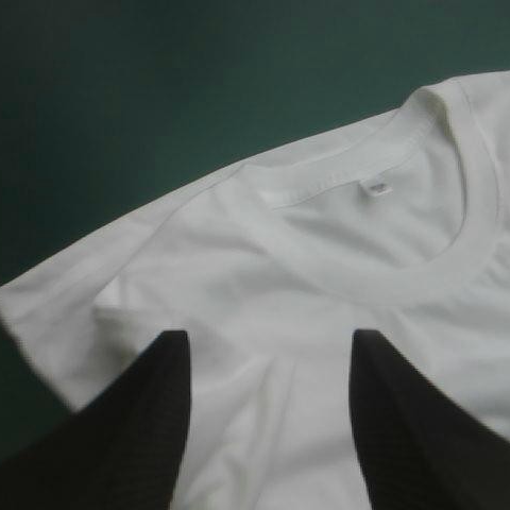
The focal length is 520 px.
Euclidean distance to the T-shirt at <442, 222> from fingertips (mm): 245
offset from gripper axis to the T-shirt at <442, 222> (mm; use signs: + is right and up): [110, -43]
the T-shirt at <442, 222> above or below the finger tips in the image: above
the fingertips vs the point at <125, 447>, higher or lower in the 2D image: higher
